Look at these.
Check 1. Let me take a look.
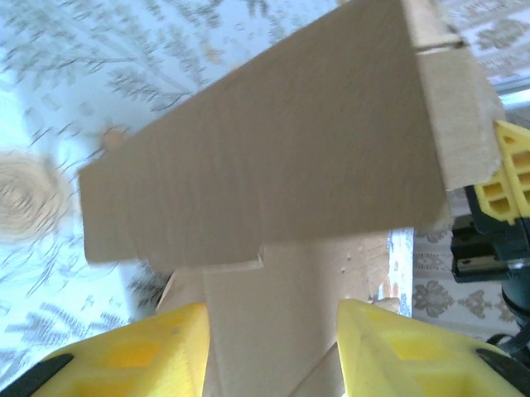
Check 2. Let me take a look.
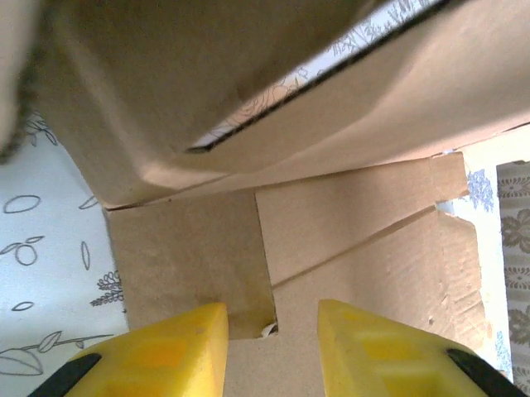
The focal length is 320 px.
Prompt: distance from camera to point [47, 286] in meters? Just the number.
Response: 0.090

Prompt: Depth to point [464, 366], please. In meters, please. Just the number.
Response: 0.058

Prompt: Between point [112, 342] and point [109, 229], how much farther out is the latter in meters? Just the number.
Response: 0.034

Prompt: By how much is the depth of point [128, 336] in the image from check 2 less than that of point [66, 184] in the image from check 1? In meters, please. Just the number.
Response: 0.084

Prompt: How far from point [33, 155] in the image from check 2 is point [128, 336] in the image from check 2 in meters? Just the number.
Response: 0.059

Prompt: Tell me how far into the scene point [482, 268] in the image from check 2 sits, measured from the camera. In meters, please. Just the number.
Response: 0.378

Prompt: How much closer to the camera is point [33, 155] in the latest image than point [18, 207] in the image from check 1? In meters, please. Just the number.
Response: 0.049

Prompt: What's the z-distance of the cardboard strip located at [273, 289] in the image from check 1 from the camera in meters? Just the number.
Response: 0.274

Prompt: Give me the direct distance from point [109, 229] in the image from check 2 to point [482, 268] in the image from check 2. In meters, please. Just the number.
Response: 0.418

